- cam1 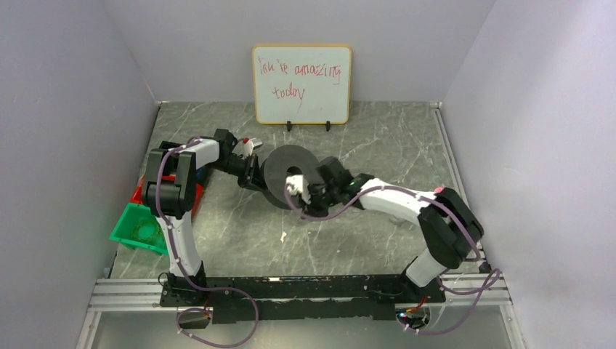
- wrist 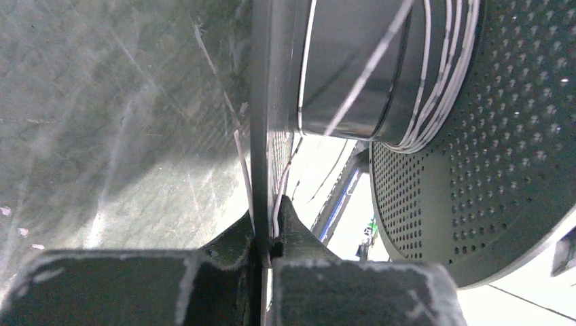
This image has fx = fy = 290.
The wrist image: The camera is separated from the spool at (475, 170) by 177 millimeters.
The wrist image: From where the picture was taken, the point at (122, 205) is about 136 millimeters away.
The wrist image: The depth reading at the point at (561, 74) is 138 millimeters.
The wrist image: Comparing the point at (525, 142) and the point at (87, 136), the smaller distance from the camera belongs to the point at (87, 136).
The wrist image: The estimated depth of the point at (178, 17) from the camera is 131 millimeters.
